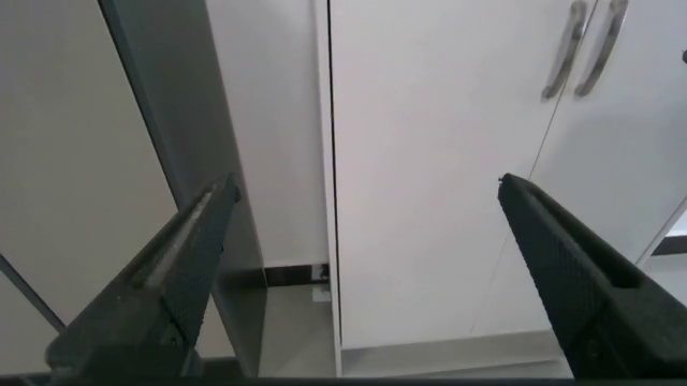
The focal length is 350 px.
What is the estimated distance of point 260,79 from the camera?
54.3cm

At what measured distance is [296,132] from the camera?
615mm

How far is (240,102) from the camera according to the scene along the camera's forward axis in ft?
1.859

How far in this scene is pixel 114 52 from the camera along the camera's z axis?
0.887 ft

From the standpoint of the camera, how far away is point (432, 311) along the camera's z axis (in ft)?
1.878

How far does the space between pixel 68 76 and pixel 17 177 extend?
0.135 m

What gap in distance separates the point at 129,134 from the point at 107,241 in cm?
16.9

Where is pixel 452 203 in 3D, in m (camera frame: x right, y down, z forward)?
(0.140, 0.007, 0.443)

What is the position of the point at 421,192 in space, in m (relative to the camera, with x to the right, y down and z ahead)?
(0.097, -0.006, 0.429)

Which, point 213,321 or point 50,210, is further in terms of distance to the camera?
point 213,321

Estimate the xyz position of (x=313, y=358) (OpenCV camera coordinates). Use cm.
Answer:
(-5.3, 31.5, 68.4)

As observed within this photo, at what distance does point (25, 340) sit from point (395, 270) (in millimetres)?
532

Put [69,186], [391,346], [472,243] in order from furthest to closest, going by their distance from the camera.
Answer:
[391,346] → [472,243] → [69,186]

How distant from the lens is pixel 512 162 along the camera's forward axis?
16.41 inches

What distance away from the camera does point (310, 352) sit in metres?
0.697

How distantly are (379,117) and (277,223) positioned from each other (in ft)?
1.417

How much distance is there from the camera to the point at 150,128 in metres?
0.310

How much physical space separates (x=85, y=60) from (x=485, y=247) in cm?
49.3

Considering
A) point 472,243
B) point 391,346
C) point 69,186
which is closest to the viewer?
point 69,186

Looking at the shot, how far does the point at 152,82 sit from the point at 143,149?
0.212 ft

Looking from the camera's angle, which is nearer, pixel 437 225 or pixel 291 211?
pixel 437 225

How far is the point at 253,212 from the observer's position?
718 millimetres

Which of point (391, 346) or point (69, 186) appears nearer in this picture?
point (69, 186)
